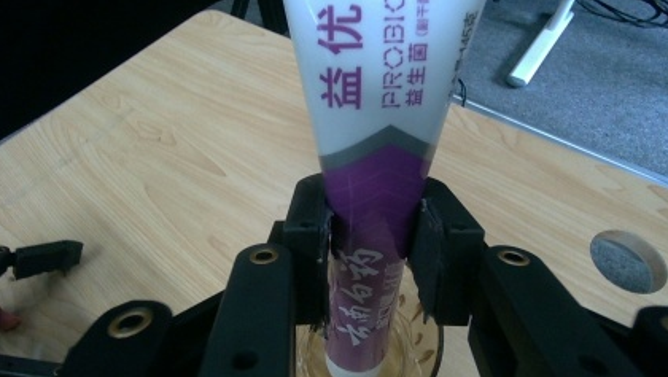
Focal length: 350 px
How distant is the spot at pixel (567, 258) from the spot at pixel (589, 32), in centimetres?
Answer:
149.1 cm
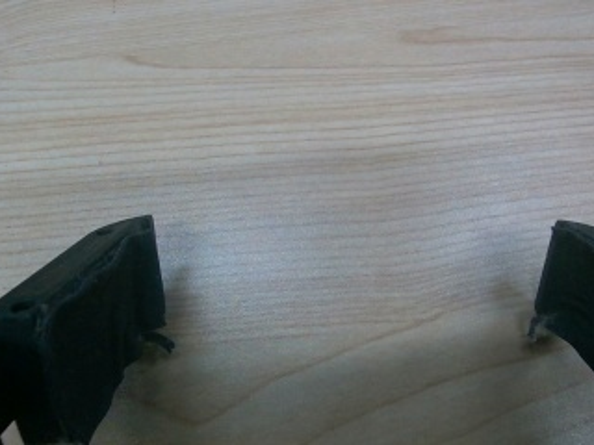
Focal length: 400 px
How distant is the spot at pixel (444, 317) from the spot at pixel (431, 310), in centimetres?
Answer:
0.4 cm
